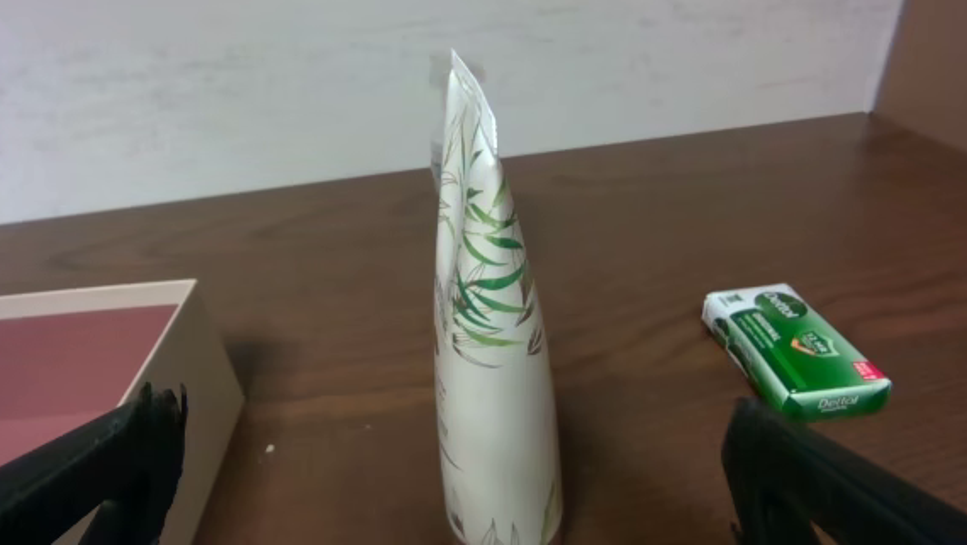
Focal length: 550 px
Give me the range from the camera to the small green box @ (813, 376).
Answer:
27.6 centimetres
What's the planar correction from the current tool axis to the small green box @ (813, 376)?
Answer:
right 18.2 centimetres / down 10.7 centimetres
